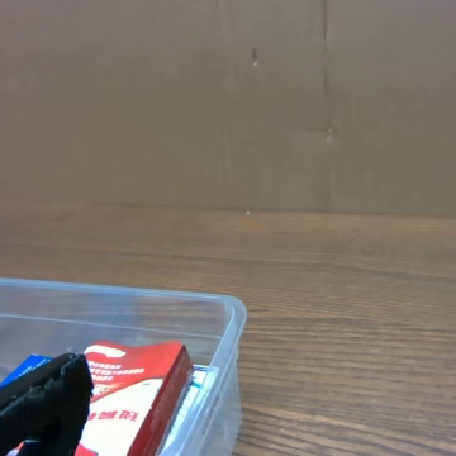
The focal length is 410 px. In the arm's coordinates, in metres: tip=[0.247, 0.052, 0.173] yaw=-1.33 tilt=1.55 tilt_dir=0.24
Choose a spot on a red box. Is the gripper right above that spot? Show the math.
Red box: pixel (138, 379)
Where the gripper would land: below the picture
Offset right in the picture ≈ -0.094 m
Offset up in the picture ≈ 0.113 m
Picture right, in the arm's axes = (cos(yaw), sin(yaw)) = (cos(-1.33), sin(-1.33)) = (0.238, -0.971)
Picture up, in the arm's axes = (-sin(yaw), cos(yaw)) = (0.971, 0.238)
Move = offset right × picture right + offset up × picture up = -0.094 × (0.238, -0.971) + 0.113 × (0.971, 0.238) = (0.087, 0.118) m
Target = tip + move = (0.247, 0.052) + (0.087, 0.118) = (0.334, 0.170) m
Length of the move = √(0.087² + 0.118²) = 0.147 m
Lined up (within 0.02 m)? 0.147 ≥ 0.02, so no
